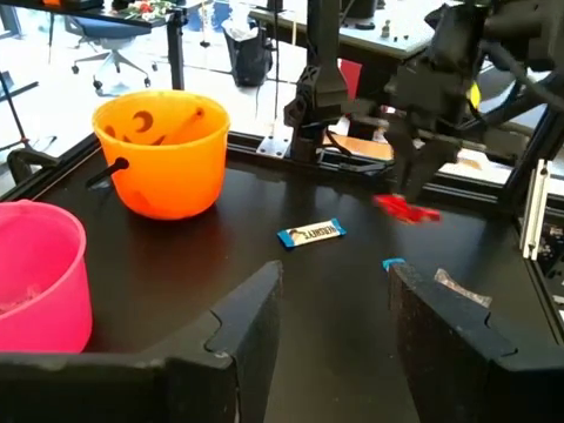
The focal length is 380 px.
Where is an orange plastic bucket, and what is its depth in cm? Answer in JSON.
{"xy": [160, 128], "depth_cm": 58.3}
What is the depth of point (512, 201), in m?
0.625
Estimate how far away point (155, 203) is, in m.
0.495
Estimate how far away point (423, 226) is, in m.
0.589
